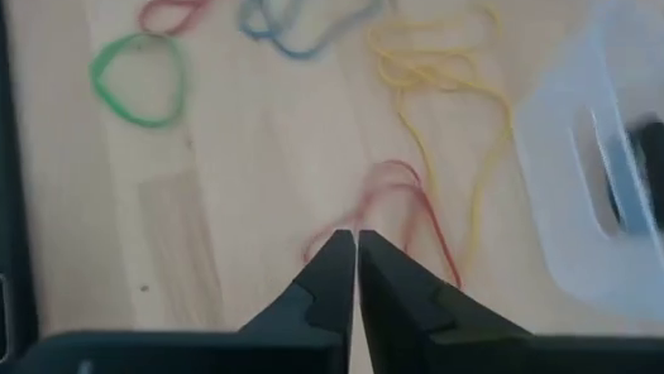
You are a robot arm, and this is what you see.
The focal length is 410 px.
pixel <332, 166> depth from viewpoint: 23 cm
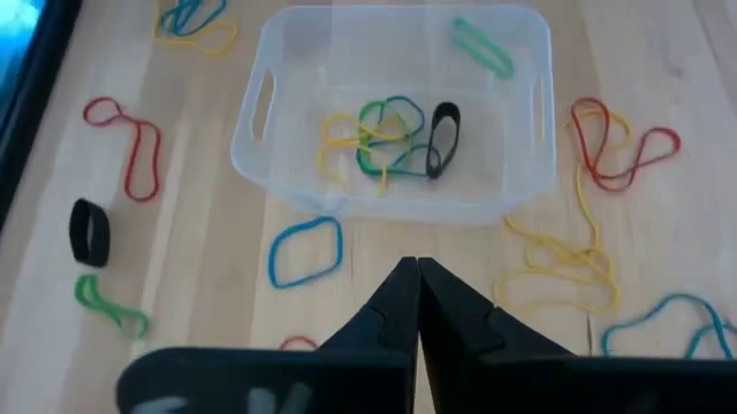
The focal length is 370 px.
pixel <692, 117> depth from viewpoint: 29 cm
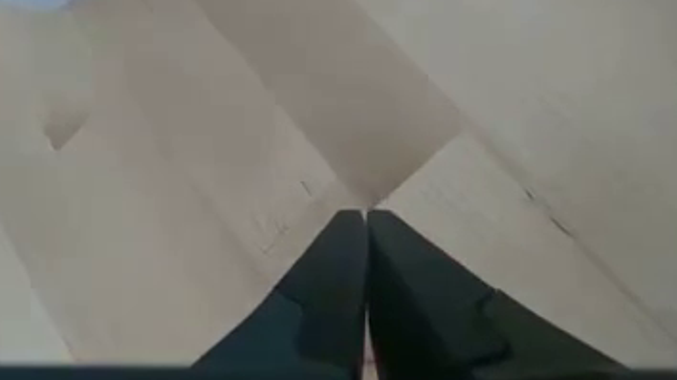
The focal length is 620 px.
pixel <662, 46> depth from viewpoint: 19 cm
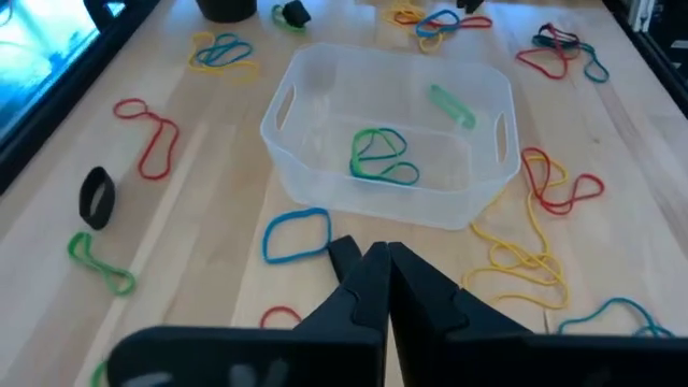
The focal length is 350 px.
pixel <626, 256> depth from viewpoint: 30 cm
